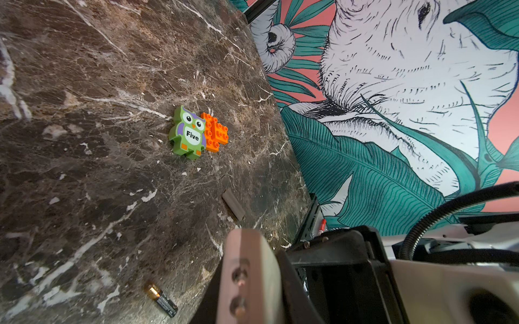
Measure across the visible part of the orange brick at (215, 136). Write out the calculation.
Physical size ≈ 6.0 cm
Opposite edges: (213, 117), (218, 151)
Size in pixels = √((218 − 213)² + (151 − 117)²) = 34 px
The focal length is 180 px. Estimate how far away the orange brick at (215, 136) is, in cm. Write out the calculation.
Depth = focal length × physical size ÷ size in pixels = 180 × 6.0 ÷ 34 = 31.8 cm
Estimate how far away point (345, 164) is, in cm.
68.2
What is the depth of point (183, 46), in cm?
34.6
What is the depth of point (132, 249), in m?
0.190
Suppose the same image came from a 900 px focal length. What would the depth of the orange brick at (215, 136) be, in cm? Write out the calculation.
Depth = focal length × physical size ÷ size in pixels = 900 × 6.0 ÷ 34 = 158.8 cm
